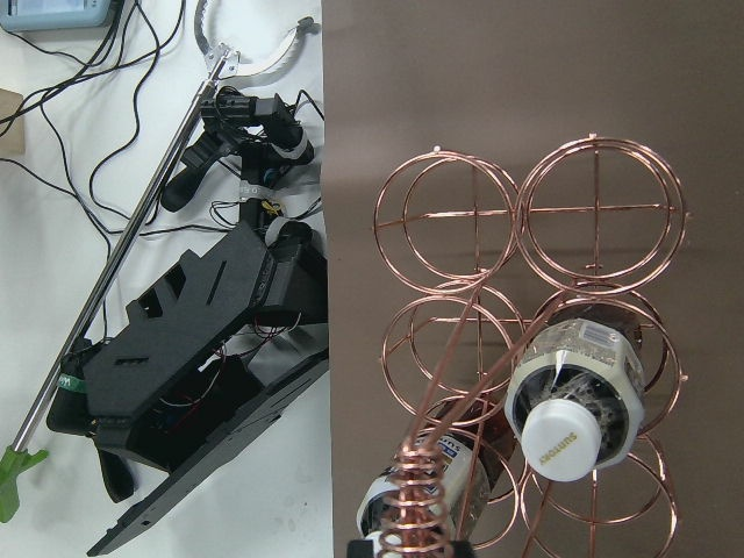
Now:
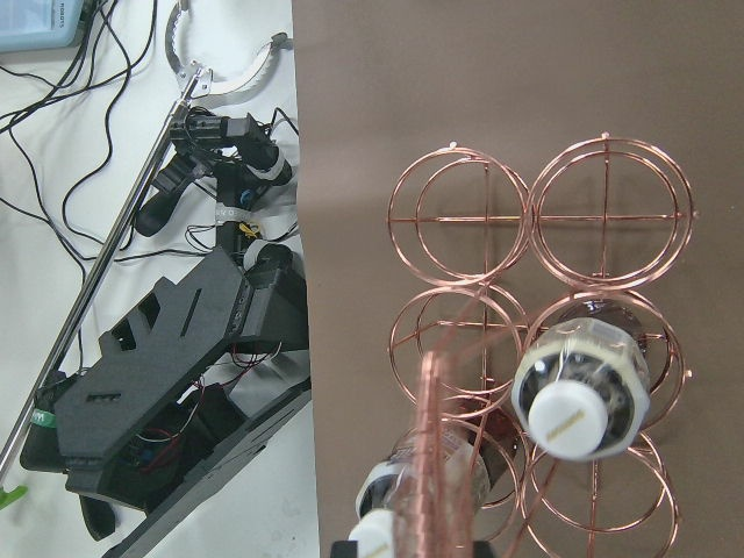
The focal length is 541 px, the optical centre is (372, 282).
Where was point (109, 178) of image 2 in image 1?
[136, 154]
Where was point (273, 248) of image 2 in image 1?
[294, 225]
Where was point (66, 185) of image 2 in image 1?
[94, 160]
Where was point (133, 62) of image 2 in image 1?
[162, 42]
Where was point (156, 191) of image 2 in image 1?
[183, 167]
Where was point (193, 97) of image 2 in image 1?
[220, 77]
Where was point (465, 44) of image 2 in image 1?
[487, 32]
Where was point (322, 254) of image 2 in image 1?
[343, 230]
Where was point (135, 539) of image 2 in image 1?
[155, 499]
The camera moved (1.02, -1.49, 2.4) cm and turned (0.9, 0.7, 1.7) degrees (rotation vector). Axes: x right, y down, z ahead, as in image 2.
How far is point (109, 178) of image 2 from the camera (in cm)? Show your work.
In image 1: (136, 154)
Lens distortion: small
Corrected for the turn = (136, 154) rotated by (-0.9, -0.7, -1.7) degrees = (125, 169)
Shift in x = 125 - 109 = 16 px
Pixels from centre = 125 - 372 = -247 px
Depth = (focal length * move right - pixels from centre * move ahead) / shift = (541 * 1.02 - (-247) * 2.4) / 16 = (551.82 - (-592.8)) / 16 = 1144.62 / 16 = 71.5 cm
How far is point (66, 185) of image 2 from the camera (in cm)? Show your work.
In image 1: (94, 160)
Lens distortion: small
Corrected for the turn = (94, 160) rotated by (-0.9, -0.7, -1.7) degrees = (83, 177)
Shift in x = 83 - 66 = 17 px
Pixels from centre = 83 - 372 = -289 px
Depth = (focal length * move right - pixels from centre * move ahead) / shift = (541 * 1.02 - (-289) * 2.4) / 17 = (551.82 - (-693.6)) / 17 = 1245.42 / 17 = 73.3 cm
